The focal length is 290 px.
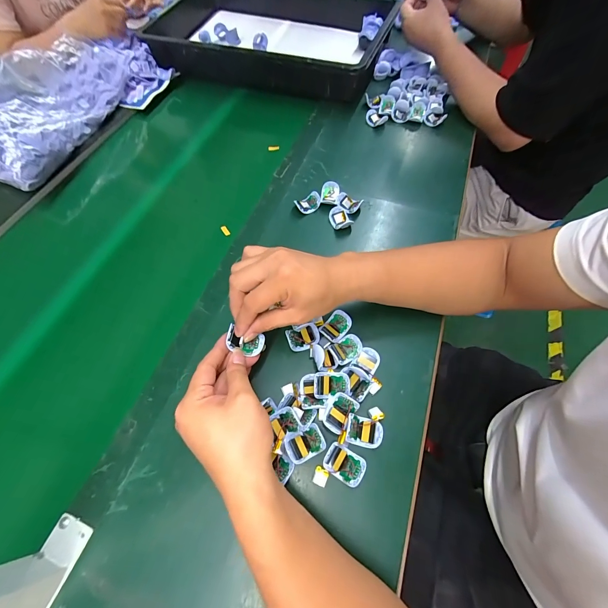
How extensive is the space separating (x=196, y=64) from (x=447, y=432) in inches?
36.69

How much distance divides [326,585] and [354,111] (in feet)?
2.498

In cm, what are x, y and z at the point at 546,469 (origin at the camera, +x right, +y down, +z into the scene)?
(22.8, 15.5, 28.1)

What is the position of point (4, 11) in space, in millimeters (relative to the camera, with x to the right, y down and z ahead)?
(-703, -687, 665)

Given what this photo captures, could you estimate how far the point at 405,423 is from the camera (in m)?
0.374

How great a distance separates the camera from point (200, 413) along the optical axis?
0.254 m

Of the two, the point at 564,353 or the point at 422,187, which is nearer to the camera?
the point at 422,187

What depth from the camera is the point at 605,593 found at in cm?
18.4

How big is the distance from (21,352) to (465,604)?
893 mm

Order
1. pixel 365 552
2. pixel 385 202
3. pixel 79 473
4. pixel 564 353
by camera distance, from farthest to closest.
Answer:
1. pixel 564 353
2. pixel 79 473
3. pixel 385 202
4. pixel 365 552

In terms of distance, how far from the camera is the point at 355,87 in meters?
0.618

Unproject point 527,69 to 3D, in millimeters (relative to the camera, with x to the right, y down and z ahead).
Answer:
(381, -400, 492)

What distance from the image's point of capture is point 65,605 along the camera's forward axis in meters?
0.276

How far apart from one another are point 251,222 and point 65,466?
718mm

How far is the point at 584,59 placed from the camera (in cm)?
47.4

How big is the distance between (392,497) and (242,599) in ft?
0.583

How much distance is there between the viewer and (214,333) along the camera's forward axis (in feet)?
1.302

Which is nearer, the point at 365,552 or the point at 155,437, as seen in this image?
the point at 365,552

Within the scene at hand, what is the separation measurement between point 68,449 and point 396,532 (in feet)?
2.509

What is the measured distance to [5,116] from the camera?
0.497m

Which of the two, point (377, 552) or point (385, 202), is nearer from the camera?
point (377, 552)

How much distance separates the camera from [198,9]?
2.848 ft

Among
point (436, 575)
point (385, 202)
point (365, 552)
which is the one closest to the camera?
point (365, 552)
